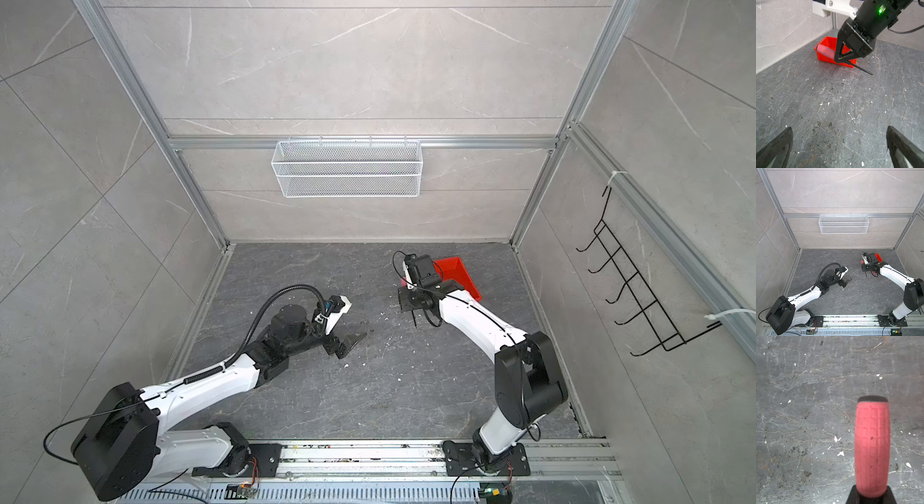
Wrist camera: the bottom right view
Point x=864, y=376 — depth?

I'd say 24.1 cm.

How far from the camera would you say the screwdriver at x=873, y=448 is?

6.7 cm.

Is it point x=767, y=447 or point x=885, y=469 that's closer to the camera?

The closer one is point x=885, y=469.

Tell me how far it is between the screwdriver at x=873, y=448 and point x=864, y=358.

My estimate is 21.8 cm.

